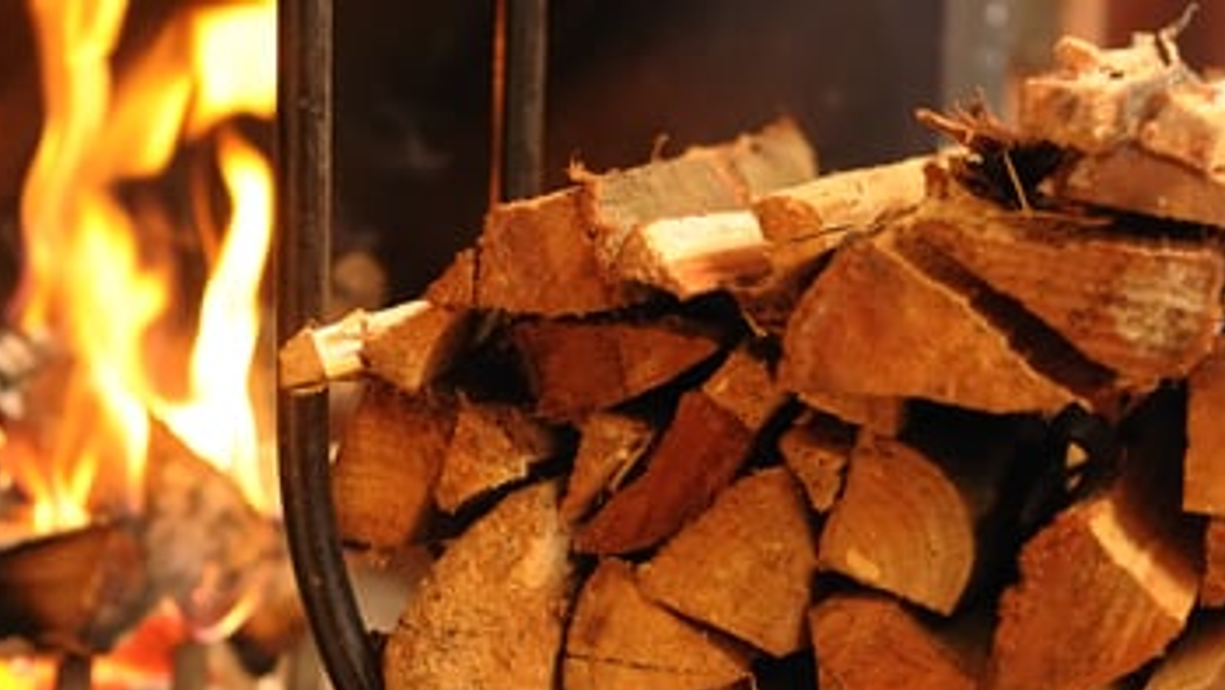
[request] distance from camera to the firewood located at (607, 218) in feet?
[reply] 5.2
